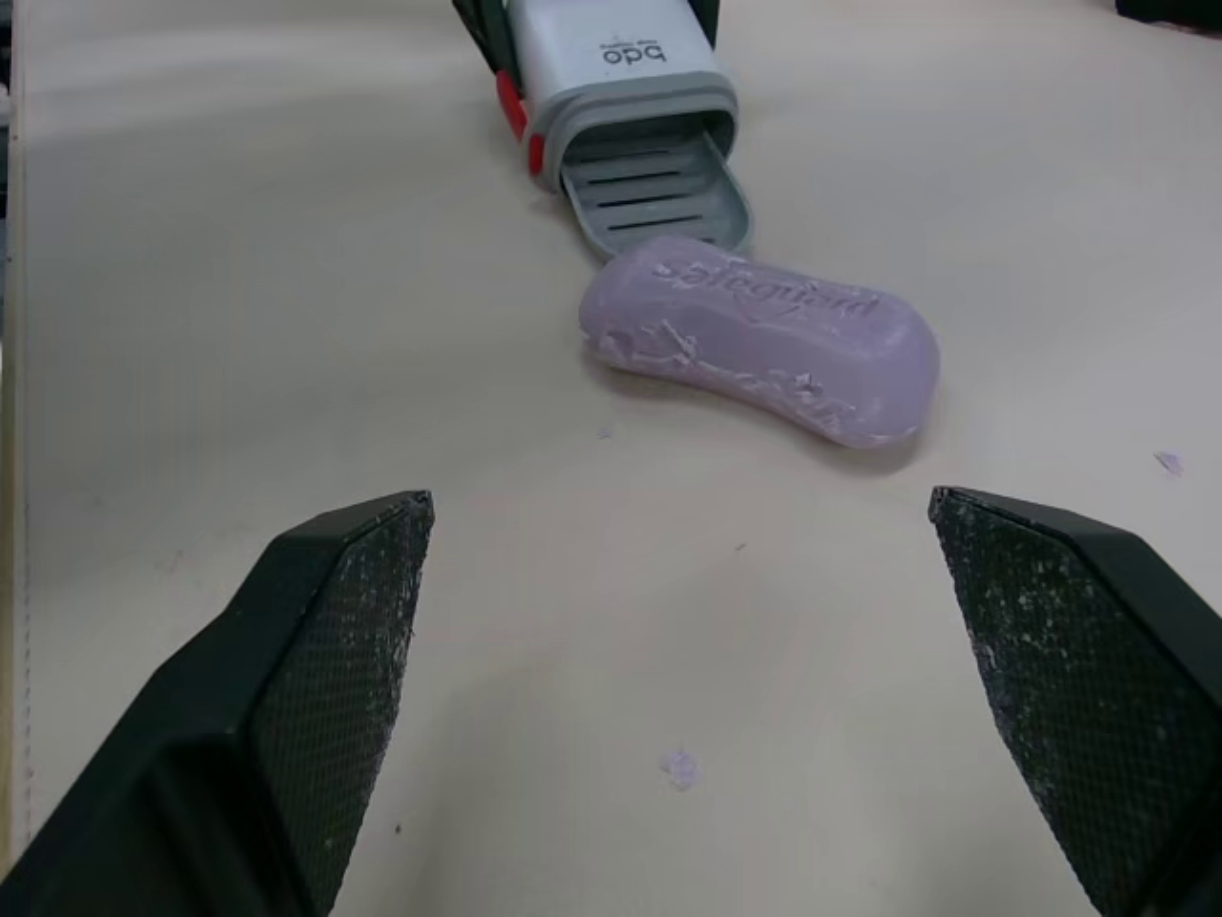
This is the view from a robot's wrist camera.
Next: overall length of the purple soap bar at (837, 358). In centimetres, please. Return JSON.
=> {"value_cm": 8.2}
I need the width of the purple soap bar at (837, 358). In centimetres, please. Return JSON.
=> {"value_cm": 3.2}
